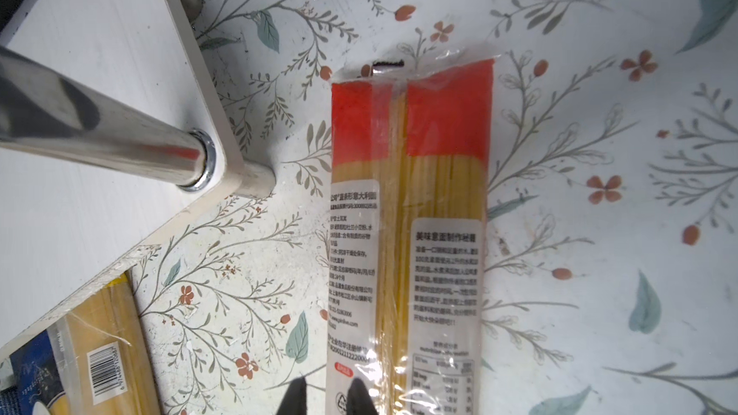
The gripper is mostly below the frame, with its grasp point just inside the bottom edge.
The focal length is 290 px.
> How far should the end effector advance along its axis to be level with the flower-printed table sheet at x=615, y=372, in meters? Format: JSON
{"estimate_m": 0.029}
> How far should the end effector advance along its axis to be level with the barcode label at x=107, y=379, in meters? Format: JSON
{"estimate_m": 0.094}
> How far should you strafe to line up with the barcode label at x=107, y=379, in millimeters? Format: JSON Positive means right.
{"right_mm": -173}
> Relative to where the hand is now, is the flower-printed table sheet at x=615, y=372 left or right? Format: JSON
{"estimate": "right"}
